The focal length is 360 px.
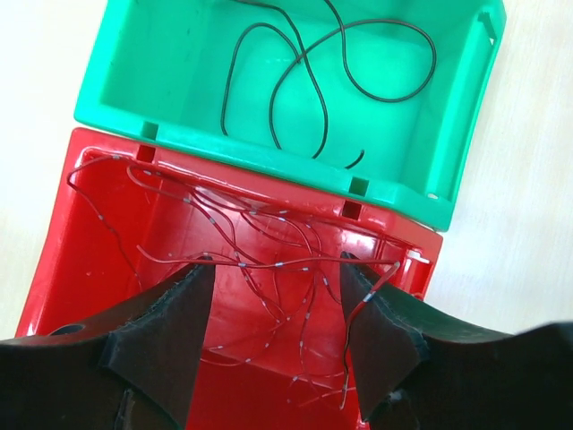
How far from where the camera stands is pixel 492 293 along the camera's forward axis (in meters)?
0.215

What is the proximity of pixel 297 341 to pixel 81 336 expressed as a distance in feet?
0.543

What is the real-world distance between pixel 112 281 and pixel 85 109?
0.094 m

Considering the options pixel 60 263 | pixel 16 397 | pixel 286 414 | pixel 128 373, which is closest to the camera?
pixel 16 397

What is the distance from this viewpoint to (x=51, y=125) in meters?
0.230

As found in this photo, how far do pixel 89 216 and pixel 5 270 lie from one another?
0.406 ft

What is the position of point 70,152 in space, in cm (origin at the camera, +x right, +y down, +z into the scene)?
(-9.2, -2.7, 14.8)

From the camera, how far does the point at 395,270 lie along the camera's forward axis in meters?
0.177

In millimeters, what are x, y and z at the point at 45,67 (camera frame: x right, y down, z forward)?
(-160, -98, 230)

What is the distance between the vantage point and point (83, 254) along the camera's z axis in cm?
16.4

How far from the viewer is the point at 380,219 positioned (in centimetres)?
14.3

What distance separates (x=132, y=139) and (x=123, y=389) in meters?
0.108

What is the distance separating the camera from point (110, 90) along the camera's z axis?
150mm

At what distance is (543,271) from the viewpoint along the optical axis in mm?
214

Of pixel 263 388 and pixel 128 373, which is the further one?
pixel 263 388

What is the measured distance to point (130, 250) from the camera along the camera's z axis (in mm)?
206

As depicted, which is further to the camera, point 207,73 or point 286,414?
point 207,73
